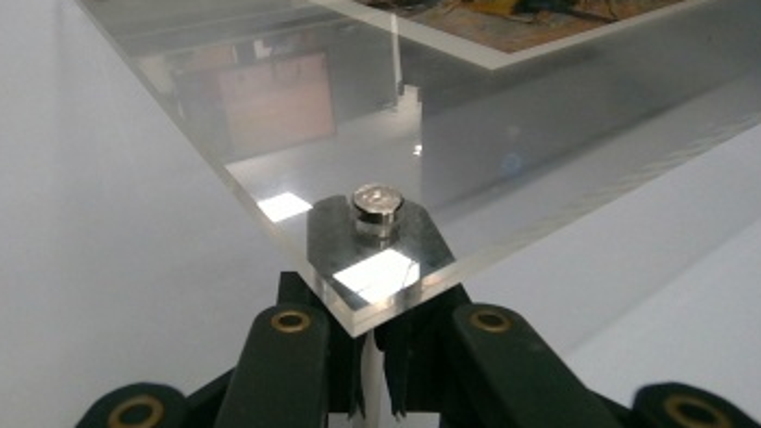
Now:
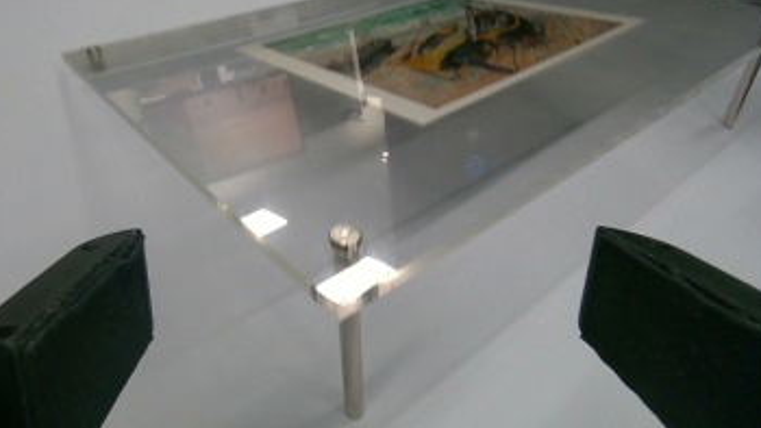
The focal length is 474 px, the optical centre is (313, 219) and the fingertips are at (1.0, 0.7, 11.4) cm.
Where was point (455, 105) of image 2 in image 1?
[535, 51]
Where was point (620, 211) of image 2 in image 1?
[710, 226]
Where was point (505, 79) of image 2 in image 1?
[599, 29]
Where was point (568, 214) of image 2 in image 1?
[642, 225]
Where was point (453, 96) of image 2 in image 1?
[532, 42]
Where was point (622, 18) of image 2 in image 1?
out of view
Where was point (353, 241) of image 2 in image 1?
[388, 209]
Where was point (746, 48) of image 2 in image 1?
out of view
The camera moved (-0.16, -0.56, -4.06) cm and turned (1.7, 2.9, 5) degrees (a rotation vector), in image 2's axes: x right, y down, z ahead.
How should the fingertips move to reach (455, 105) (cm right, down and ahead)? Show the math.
Match in image 1: (535, 51)
Lens distortion: small
Without the rotation = (535, 51) rotated by (-1.7, -2.9, -5) degrees = (490, 53)
Shift in y = 53 - 105 = -52 px
Pixels from centre = 53 - 219 = -166 px
Depth = (focal length * move down - pixels from centre * move ahead) / shift = (474 * (-0.56) - (-166) * (-4.06)) / (-52) = (-265.44 - 673.96) / (-52) = -939.4 / (-52) = 18.1 cm
Right of the camera = (x - centre x) * depth / focal length = (455 - 313) * 18.1 / 474 = 5.4 cm
Down from the camera = (y - centre y) * depth / focal length = (105 - 219) * 18.1 / 474 = -4.4 cm
Offset = (right, down, depth) - fingertips = (5.4, -4.4, 18.1) - (1.0, 0.7, 11.4) = (4.4, -5.1, 6.7) cm
Between the fingers? no
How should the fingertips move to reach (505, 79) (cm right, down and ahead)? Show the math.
Match in image 1: (599, 29)
Lens distortion: small
Without the rotation = (599, 29) rotated by (-1.7, -2.9, -5) degrees = (548, 28)
Shift in y = 28 - 79 = -51 px
Pixels from centre = 28 - 219 = -191 px
Depth = (focal length * move down - pixels from centre * move ahead) / shift = (474 * (-0.56) - (-191) * (-4.06)) / (-51) = (-265.44 - 775.46) / (-51) = -1040.9 / (-51) = 20.4 cm
Right of the camera = (x - centre x) * depth / focal length = (505 - 313) * 20.4 / 474 = 8.3 cm
Down from the camera = (y - centre y) * depth / focal length = (79 - 219) * 20.4 / 474 = -6.0 cm
Offset = (right, down, depth) - fingertips = (8.3, -6.0, 20.4) - (1.0, 0.7, 11.4) = (7.3, -6.7, 9.0) cm
Between the fingers? no
